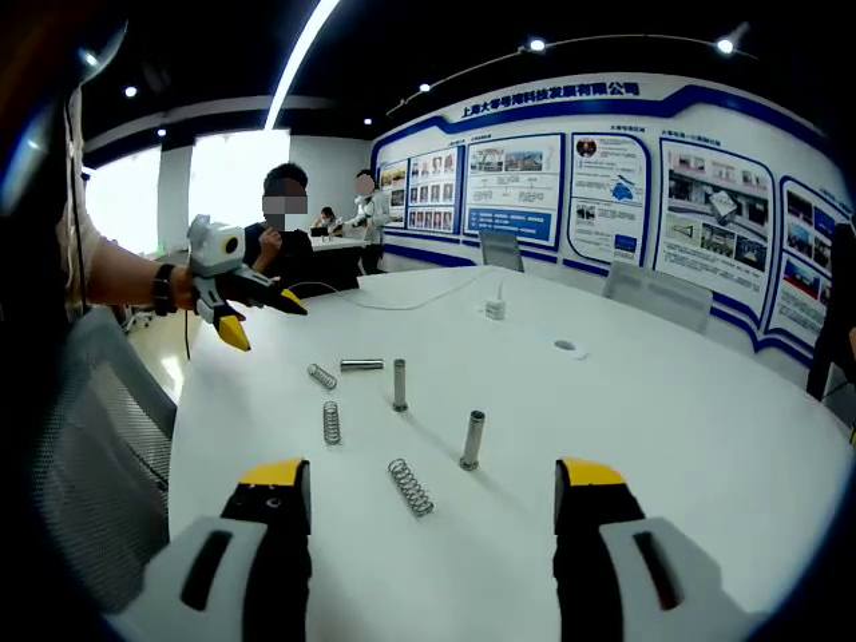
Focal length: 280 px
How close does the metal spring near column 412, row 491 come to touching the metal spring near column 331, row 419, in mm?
55
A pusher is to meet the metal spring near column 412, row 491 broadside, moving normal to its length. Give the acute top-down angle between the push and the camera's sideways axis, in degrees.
29
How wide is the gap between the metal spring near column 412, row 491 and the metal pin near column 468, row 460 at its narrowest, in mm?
43
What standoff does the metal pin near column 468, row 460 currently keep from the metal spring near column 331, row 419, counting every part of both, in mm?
112
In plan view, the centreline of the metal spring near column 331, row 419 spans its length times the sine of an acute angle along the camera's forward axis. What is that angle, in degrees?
72
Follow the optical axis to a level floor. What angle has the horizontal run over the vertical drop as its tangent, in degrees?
70
